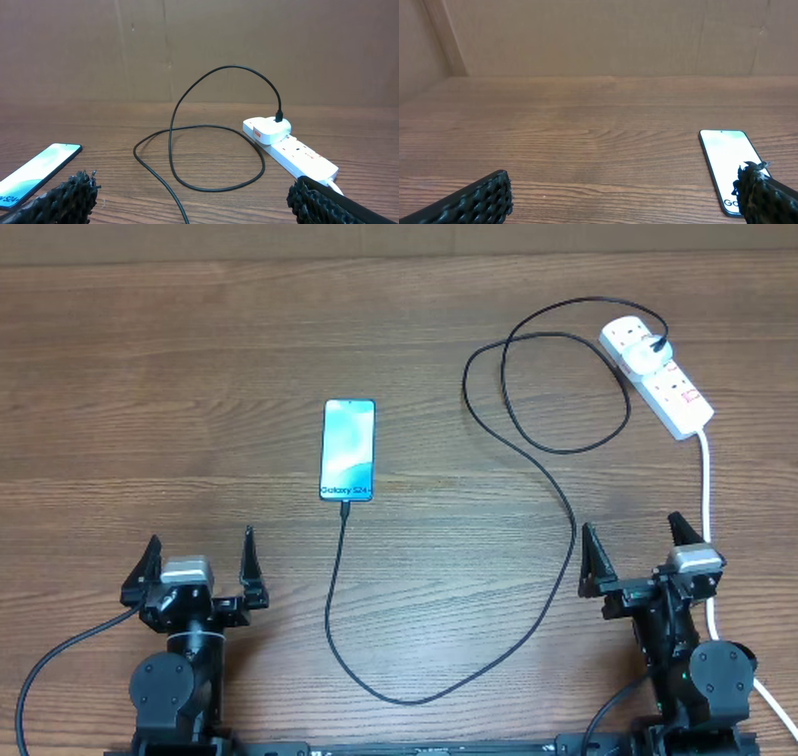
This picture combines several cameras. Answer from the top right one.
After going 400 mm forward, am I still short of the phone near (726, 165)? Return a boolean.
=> false
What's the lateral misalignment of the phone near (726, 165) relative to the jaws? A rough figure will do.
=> right by 6 in
